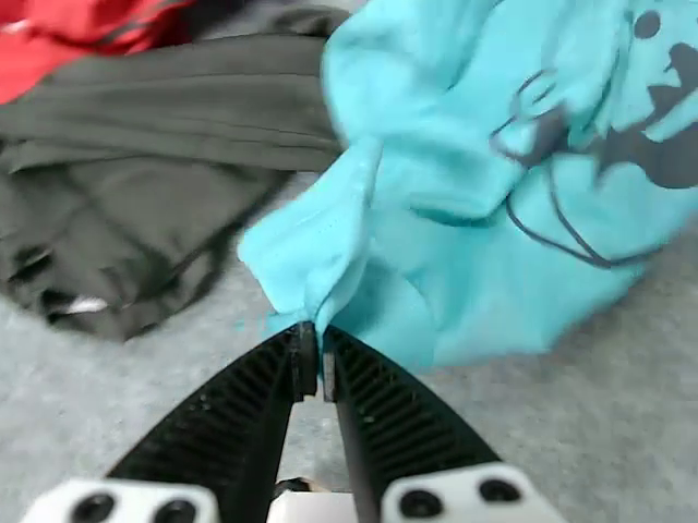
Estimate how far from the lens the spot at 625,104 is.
0.202 metres
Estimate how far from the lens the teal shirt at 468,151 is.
0.192 metres
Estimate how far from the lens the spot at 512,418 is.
0.268 metres
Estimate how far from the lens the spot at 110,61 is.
0.219 metres
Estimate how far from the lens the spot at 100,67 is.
0.217 metres
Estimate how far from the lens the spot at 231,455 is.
0.086 metres
